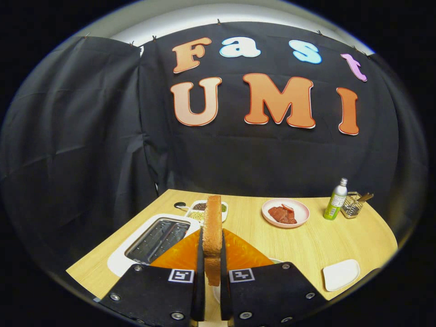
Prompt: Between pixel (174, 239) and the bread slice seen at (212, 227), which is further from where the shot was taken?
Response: pixel (174, 239)

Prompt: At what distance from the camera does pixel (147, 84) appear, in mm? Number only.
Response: 799

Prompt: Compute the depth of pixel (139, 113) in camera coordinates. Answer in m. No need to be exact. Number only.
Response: 0.85

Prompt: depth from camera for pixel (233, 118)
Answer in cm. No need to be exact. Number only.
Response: 75

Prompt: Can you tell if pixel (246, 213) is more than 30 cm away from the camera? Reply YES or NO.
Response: YES.

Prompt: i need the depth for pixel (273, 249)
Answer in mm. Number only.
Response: 359

